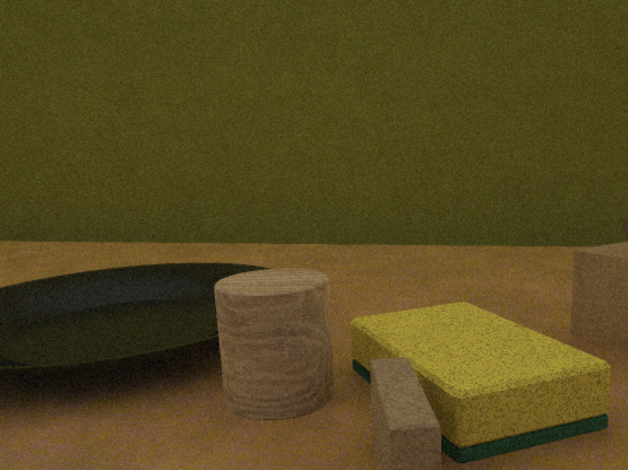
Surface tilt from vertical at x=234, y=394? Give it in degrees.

0

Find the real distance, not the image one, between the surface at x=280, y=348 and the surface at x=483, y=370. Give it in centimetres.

9

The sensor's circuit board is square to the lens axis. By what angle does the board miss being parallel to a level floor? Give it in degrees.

82

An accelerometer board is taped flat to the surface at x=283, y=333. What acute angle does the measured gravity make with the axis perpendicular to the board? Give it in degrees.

90

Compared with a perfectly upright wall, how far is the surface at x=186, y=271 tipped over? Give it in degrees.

67

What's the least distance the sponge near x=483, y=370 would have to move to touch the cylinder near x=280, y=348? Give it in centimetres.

2

